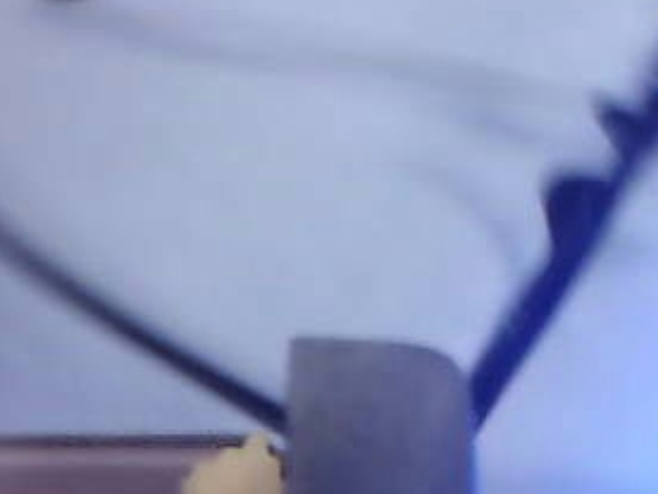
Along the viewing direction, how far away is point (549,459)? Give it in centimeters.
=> 20.5 centimeters
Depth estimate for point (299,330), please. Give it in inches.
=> 8.3 inches
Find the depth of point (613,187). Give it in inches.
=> 8.8 inches
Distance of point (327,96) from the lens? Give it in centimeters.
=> 22.5 centimeters
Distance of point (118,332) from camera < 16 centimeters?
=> no
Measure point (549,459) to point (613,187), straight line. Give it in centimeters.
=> 5.9 centimeters
